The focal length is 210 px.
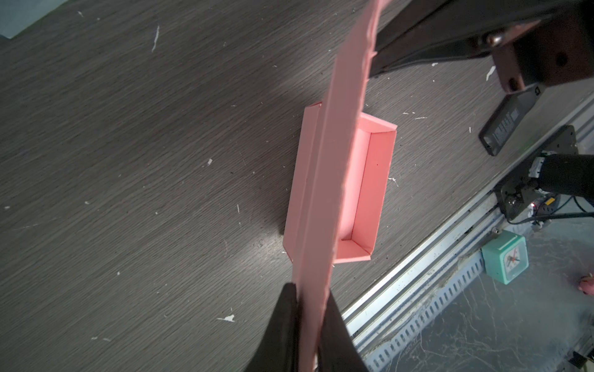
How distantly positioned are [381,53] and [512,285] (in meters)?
0.530

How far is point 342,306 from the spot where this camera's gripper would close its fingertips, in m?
0.245

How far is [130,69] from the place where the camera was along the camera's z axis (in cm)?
19.4

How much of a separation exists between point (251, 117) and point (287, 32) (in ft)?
0.313

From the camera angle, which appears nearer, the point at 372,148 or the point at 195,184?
the point at 195,184

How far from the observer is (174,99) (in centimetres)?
20.7

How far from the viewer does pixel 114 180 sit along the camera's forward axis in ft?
0.661

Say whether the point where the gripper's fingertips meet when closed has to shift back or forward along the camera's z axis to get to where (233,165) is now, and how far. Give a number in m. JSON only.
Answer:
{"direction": "forward", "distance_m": 0.137}

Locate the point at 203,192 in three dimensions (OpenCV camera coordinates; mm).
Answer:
(-110, 15, 226)

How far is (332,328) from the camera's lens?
67 mm

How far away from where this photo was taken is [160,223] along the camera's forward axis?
0.218 m

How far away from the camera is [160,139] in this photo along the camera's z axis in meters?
0.208

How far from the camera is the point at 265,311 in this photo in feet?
0.873

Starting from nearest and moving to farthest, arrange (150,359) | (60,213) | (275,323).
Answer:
1. (275,323)
2. (60,213)
3. (150,359)

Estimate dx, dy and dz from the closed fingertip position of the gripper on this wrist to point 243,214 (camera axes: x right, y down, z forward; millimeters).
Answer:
(-70, -11, 147)

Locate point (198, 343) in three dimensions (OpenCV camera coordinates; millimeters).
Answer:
(-126, 184, 247)

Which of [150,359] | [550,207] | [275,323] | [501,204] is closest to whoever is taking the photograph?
[275,323]

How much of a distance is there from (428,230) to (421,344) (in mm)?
188

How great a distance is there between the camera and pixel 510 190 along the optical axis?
0.354m

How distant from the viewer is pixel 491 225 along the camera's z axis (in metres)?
0.359

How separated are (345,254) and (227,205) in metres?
0.146

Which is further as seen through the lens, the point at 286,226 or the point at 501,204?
the point at 501,204

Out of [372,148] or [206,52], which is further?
[372,148]

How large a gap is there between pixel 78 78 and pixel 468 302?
602 mm

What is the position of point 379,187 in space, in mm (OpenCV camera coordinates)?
(91, 11, 251)

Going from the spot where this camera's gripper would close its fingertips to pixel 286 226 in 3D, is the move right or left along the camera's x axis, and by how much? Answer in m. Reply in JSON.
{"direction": "left", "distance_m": 0.021}

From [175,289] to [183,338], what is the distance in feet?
0.196
